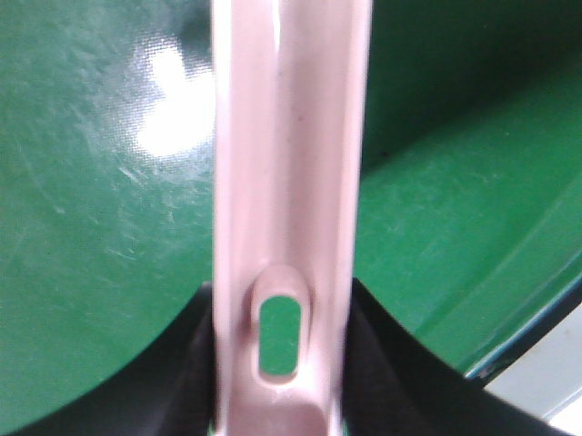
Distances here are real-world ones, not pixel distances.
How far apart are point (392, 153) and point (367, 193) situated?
0.020m

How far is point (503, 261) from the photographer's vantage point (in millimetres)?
199

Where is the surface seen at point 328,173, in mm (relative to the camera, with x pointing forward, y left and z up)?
(112, -12, 6)

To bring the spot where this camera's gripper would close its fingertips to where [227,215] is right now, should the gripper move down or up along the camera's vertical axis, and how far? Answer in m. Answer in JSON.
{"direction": "up", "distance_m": 0.026}

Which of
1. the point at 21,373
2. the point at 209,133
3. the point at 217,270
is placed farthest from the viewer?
the point at 21,373

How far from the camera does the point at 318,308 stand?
0.365 feet

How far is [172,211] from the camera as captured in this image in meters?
0.194

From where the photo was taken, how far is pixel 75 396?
0.862 feet

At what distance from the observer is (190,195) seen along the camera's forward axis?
0.189m

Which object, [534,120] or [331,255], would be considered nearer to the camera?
[331,255]

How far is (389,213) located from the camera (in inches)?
7.49

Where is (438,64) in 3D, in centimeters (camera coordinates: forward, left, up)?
(15.9, -5.6, 4.7)

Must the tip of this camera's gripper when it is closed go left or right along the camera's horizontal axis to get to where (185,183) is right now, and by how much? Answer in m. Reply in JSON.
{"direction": "left", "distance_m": 0.039}

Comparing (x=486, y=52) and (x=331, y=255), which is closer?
(x=331, y=255)

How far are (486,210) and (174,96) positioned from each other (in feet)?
0.438

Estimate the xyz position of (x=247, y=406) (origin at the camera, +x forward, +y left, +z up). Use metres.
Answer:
(0.103, 0.007, -0.048)

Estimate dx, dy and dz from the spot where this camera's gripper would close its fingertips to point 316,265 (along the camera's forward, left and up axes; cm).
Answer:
(-0.8, -0.9, 1.3)

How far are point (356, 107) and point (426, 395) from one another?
0.061 m

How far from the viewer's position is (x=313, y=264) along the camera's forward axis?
0.373 feet

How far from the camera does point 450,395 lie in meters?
0.067

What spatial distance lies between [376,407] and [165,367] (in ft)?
0.115

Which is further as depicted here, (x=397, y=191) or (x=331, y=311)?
(x=397, y=191)

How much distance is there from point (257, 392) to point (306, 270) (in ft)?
0.103

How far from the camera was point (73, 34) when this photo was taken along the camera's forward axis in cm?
15.8

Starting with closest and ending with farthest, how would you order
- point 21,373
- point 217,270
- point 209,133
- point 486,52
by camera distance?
1. point 217,270
2. point 486,52
3. point 209,133
4. point 21,373

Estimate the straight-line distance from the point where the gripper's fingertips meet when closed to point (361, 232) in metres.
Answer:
0.084

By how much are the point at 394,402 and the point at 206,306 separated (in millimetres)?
46
